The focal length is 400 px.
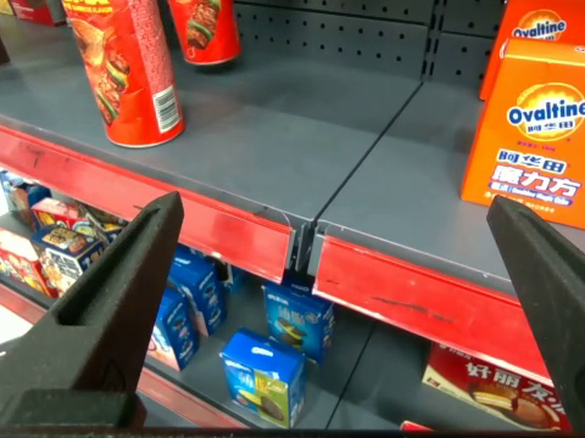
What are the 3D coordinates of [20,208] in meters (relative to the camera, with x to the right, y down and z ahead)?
(-0.589, -0.022, 0.885)

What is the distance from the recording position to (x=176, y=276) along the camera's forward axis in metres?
0.619

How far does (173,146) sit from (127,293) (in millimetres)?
290

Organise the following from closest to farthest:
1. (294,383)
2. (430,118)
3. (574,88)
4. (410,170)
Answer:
(574,88) < (410,170) < (430,118) < (294,383)

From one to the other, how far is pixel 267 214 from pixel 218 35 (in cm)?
28.8

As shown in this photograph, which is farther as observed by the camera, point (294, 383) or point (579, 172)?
point (294, 383)

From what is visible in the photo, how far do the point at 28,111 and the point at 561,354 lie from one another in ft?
1.581

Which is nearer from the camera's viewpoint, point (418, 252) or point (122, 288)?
point (122, 288)

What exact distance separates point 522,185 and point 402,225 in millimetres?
83

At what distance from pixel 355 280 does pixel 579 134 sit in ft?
0.523

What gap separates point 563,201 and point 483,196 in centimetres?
4.8

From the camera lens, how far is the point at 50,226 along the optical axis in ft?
2.285

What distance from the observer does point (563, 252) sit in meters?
0.094

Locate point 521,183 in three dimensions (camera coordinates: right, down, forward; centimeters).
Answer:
(15.0, -2.4, 25.5)

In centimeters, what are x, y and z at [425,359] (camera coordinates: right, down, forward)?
(21.4, 22.6, 62.9)

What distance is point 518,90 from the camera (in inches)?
8.96

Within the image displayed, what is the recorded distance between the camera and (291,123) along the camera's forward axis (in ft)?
1.279

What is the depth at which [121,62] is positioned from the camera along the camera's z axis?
12.59 inches

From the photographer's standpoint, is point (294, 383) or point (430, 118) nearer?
point (430, 118)

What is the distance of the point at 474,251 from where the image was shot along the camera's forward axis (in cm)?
24.0

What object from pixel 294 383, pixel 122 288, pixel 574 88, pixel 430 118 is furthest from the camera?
pixel 294 383

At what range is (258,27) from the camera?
0.557 m

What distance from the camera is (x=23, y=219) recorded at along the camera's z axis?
898 millimetres
